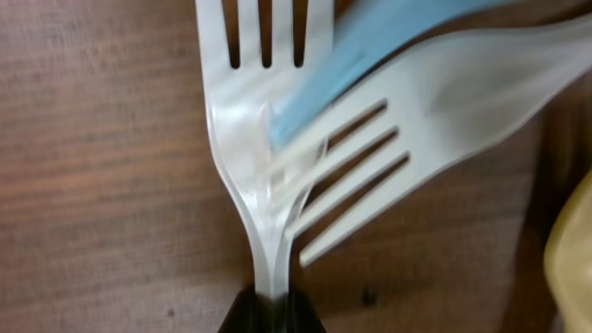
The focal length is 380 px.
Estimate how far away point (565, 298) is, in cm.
9.1
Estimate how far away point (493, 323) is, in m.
0.10
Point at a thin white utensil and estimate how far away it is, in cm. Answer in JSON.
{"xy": [465, 86], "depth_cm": 7.9}
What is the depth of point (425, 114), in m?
0.08
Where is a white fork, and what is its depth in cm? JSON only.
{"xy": [248, 90], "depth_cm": 8.0}
